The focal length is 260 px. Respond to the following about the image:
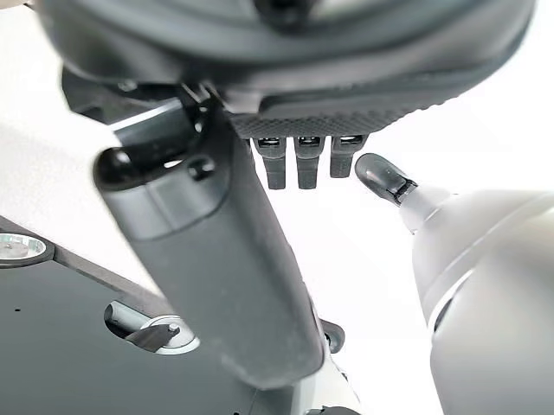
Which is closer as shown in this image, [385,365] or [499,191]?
[499,191]

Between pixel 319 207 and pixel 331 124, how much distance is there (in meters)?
0.490

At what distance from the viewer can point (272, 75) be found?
0.050m

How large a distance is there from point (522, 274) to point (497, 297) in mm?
10

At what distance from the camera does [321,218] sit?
577mm

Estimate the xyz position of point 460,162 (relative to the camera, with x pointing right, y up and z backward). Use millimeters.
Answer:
(374, 102, -531)

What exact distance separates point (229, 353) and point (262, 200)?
0.129ft

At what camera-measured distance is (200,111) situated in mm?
54

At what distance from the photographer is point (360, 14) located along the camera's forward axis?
0.134ft

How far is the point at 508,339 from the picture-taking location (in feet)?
0.238

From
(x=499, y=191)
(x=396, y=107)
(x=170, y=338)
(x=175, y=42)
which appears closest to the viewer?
(x=175, y=42)

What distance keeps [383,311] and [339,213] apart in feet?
0.780

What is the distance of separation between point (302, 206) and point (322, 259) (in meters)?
0.129

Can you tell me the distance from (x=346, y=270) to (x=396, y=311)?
140 millimetres

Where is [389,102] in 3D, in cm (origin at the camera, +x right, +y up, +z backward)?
(2.6, 2.6, -6.1)

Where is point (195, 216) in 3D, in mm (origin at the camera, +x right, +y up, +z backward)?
(-14, -1, -46)

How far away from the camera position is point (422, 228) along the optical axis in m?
0.187

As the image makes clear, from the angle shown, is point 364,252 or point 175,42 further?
point 364,252

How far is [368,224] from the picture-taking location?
0.561 metres

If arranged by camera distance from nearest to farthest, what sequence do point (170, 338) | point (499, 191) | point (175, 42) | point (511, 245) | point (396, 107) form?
point (175, 42), point (396, 107), point (511, 245), point (499, 191), point (170, 338)

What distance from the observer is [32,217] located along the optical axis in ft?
2.234

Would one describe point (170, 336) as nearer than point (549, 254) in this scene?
No

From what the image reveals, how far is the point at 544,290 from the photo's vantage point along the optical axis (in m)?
0.072
